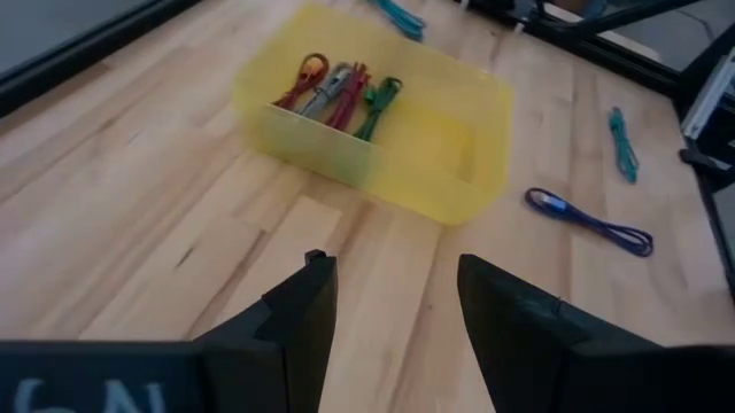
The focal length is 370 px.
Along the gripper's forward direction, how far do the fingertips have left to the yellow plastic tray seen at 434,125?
36.7cm
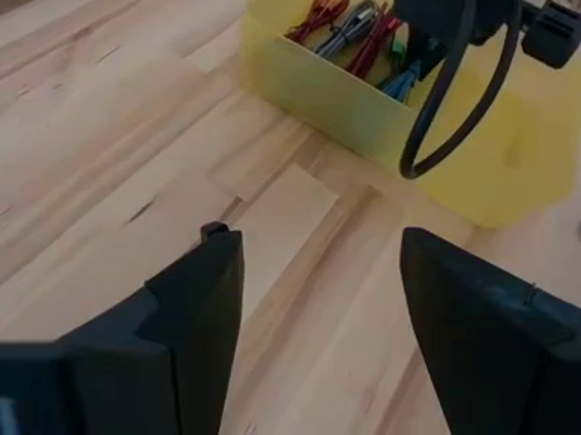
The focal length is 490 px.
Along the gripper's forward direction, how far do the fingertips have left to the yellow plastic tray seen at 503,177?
20.3cm
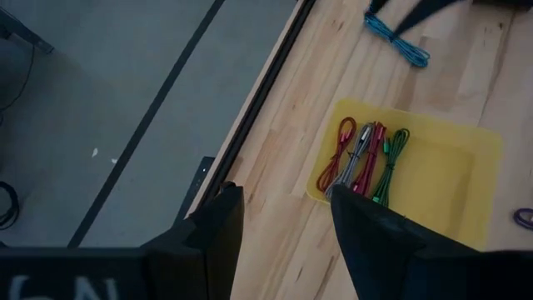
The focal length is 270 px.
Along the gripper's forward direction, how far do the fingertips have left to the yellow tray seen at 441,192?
30.7cm
